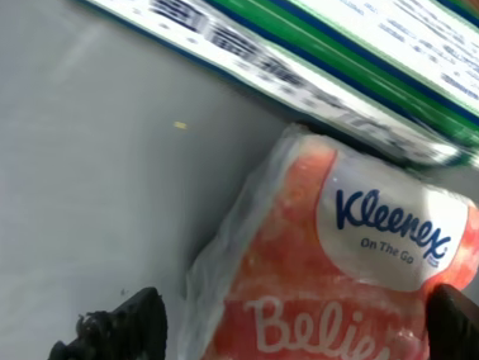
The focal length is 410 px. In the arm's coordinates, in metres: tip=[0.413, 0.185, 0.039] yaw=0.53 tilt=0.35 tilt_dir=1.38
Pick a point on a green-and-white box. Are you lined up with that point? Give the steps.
Green-and-white box: at (273, 38)
Spot straight below the gripper: (297, 309)
Offset right in the picture ≈ -0.008 m
Offset up in the picture ≈ 0.059 m
Picture right, in the arm's axes = (cos(yaw), sin(yaw)) = (cos(0.53), sin(0.53)) = (0.863, 0.506)
Picture up, in the arm's axes = (-sin(yaw), cos(yaw)) = (-0.506, 0.863)
Move = offset right × picture right + offset up × picture up = -0.008 × (0.863, 0.506) + 0.059 × (-0.506, 0.863) = (-0.037, 0.047) m
Target = tip + move = (0.413, 0.185) + (-0.037, 0.047) = (0.376, 0.232) m
Distance to move = √((-0.037)² + 0.047²) = 0.060 m
Lined up (within 0.02 m)? 0.060 ≥ 0.02, so no
